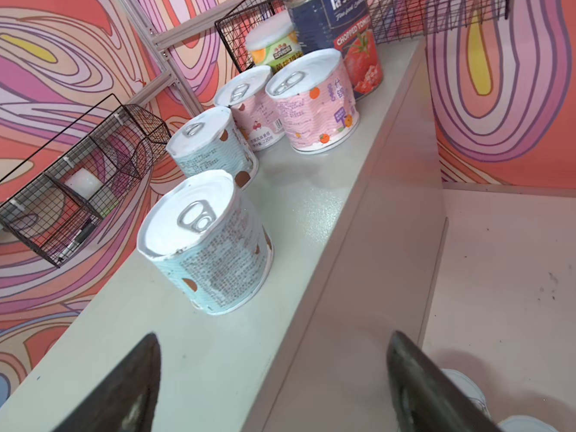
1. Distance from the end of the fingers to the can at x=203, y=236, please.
approximately 8.3 cm
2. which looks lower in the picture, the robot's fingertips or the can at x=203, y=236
the robot's fingertips
